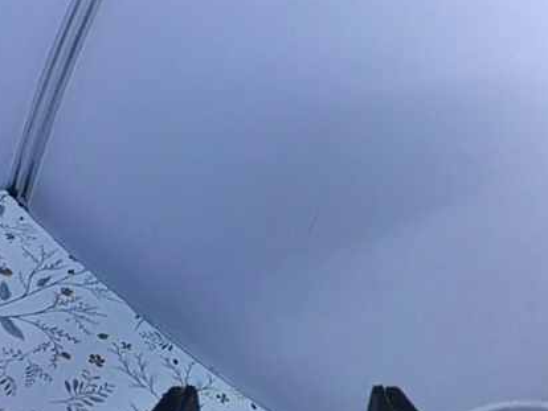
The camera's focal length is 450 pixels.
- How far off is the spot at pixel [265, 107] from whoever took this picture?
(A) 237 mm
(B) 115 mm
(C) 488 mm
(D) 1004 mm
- (C)
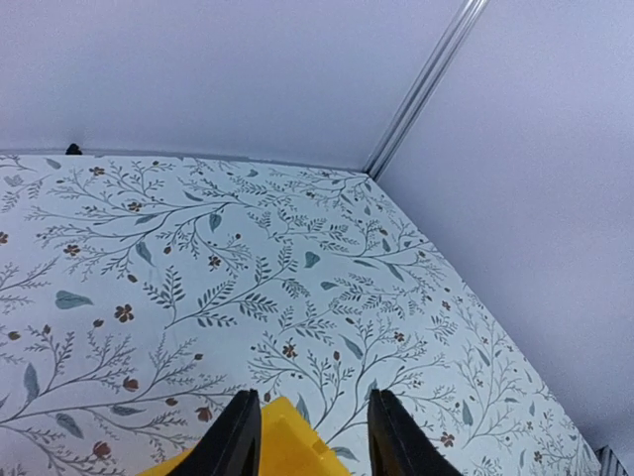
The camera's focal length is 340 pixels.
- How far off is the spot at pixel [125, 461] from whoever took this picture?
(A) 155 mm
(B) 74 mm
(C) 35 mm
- (A)
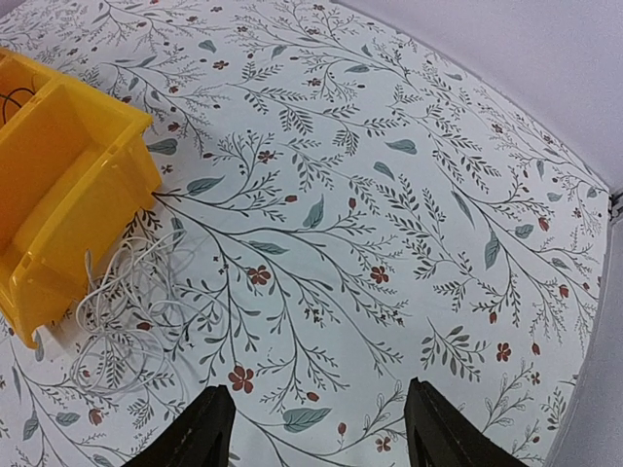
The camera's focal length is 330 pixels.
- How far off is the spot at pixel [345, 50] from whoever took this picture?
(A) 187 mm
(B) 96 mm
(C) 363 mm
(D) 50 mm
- (C)
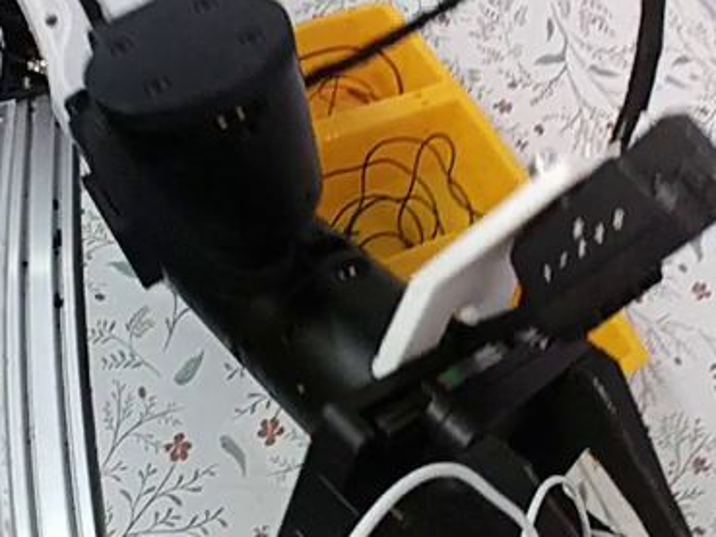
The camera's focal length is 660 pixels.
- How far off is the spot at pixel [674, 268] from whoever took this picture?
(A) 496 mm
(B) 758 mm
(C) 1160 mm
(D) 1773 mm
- (A)
